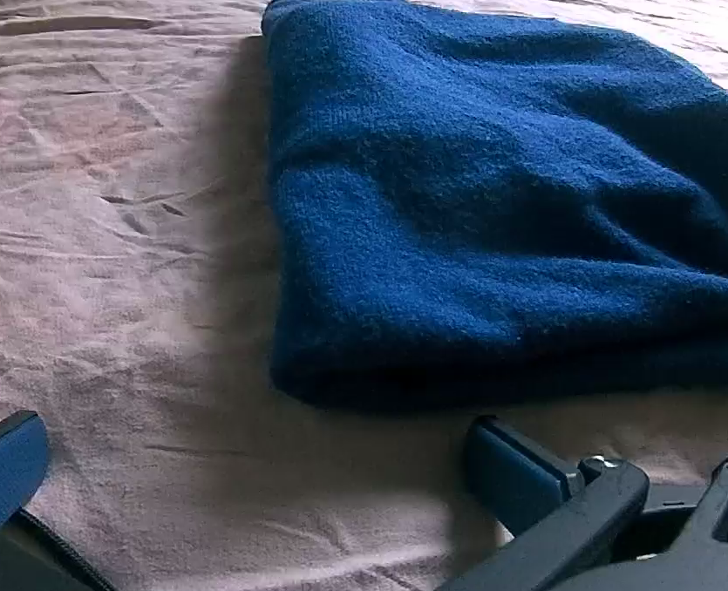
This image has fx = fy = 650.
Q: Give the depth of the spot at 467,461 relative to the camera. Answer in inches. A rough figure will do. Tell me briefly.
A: In camera coordinates, the spot at 467,461 has a depth of 6 in.
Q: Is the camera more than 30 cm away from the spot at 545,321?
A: no
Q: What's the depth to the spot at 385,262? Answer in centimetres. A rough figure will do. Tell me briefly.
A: Looking through the camera, the spot at 385,262 is about 16 cm away.
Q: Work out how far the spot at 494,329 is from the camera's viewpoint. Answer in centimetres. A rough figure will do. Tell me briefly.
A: The distance between the lens and the spot at 494,329 is 16 cm.
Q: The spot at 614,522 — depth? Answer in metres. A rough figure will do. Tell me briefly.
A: The z-distance from the camera to the spot at 614,522 is 0.08 m.
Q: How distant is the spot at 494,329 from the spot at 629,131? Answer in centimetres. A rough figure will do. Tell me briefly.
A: As the crow flies, the spot at 629,131 to the spot at 494,329 is 12 cm.
